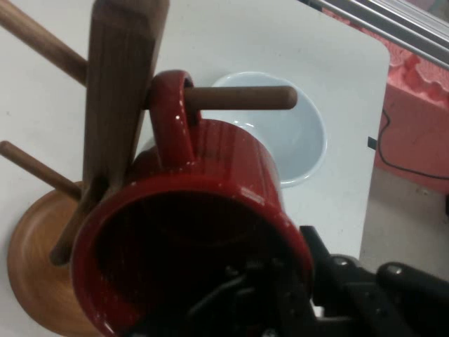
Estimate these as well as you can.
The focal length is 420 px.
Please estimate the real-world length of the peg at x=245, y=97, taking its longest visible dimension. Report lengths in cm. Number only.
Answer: 4.3
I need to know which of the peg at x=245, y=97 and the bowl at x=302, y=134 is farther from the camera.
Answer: bowl
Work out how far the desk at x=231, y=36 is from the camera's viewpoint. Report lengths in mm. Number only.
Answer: 576
